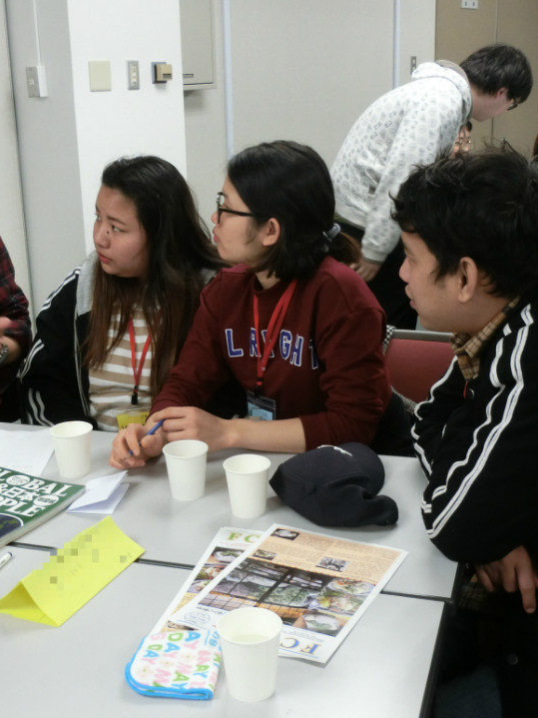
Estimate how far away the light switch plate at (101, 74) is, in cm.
350.5
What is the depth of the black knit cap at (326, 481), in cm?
137.6
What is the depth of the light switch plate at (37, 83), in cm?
348.2
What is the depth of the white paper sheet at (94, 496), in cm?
149.1
